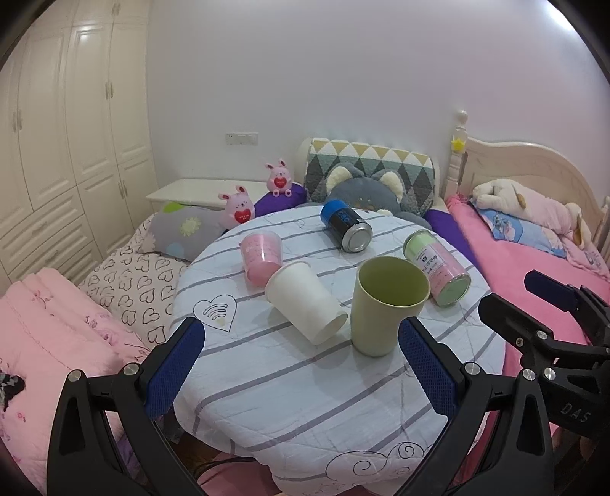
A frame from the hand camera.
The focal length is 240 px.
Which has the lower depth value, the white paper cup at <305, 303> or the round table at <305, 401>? the round table
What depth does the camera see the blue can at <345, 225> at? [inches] approximately 16.3 in
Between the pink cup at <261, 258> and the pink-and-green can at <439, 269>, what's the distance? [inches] approximately 10.4 in
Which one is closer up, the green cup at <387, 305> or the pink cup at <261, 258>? the green cup
